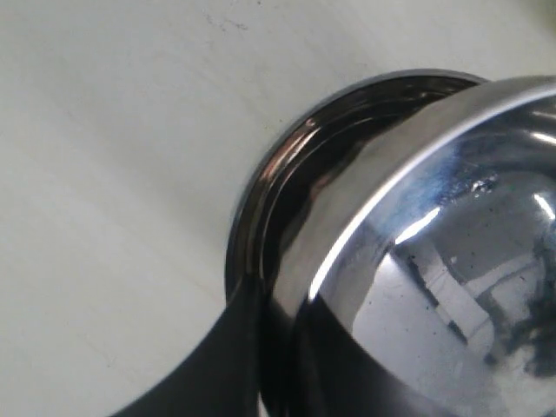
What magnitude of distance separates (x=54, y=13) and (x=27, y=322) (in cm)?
13.1

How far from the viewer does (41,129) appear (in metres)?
0.18

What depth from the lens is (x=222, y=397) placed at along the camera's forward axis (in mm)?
63

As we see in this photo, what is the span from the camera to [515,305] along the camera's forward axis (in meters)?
0.14

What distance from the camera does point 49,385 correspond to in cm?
19.0

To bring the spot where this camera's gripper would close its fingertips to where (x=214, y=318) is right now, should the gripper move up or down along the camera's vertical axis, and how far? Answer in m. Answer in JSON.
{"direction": "down", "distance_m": 0.028}

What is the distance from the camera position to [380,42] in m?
0.20

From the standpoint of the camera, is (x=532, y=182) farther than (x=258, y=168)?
No

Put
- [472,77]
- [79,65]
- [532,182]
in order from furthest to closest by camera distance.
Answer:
1. [472,77]
2. [79,65]
3. [532,182]

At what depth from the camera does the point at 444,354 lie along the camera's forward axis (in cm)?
14.0

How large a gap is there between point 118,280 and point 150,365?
0.04 meters

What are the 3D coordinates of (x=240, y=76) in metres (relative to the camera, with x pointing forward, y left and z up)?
(0.194, 0.017, 0.052)

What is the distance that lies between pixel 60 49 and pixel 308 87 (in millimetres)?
108

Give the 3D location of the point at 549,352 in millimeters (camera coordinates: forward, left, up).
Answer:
(148, -93, -55)

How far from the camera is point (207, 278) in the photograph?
0.20m

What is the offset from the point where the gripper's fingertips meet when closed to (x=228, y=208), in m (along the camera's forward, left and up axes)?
(0.078, 0.022, 0.024)

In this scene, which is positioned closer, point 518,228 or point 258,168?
point 518,228

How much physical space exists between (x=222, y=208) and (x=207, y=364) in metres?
0.13

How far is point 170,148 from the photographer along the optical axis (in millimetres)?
191

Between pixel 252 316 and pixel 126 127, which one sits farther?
pixel 126 127

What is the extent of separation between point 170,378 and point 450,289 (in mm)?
103

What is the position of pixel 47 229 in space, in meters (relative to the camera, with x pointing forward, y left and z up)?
(0.185, 0.098, -0.017)

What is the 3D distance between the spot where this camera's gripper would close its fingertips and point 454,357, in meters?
0.07

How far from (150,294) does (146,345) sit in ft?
0.08

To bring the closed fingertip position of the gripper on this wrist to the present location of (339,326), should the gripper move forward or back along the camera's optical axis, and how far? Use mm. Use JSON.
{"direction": "back", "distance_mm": 31}

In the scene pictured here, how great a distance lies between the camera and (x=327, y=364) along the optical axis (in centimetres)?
7.4

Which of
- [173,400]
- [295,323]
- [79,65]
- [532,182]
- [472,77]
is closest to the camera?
[173,400]
